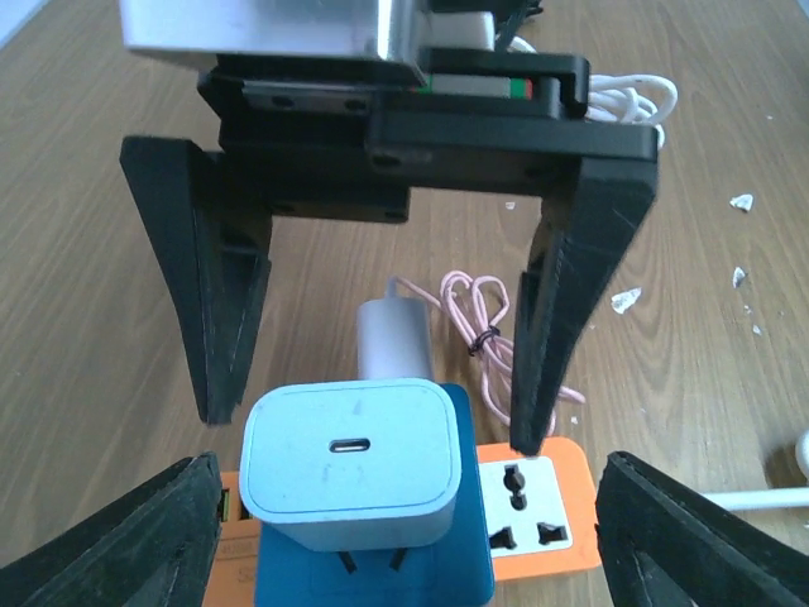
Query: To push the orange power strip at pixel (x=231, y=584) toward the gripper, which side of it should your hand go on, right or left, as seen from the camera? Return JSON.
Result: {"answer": "left"}
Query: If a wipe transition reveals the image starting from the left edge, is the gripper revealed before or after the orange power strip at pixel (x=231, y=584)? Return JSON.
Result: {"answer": "after"}
